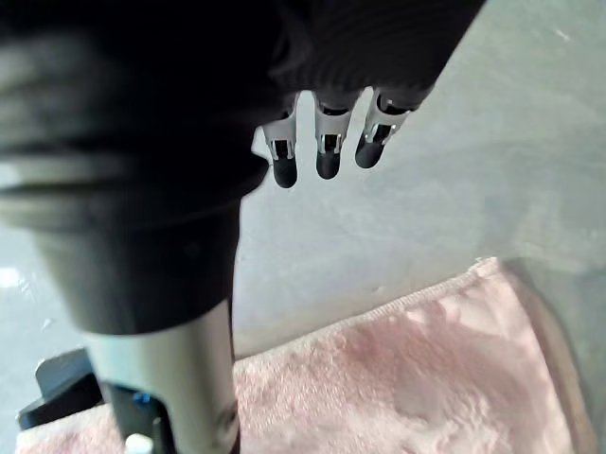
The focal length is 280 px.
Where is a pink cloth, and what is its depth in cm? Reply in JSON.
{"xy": [440, 371], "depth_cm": 23.4}
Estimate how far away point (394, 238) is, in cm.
23.7
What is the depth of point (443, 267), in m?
0.24
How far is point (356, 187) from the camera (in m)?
0.24
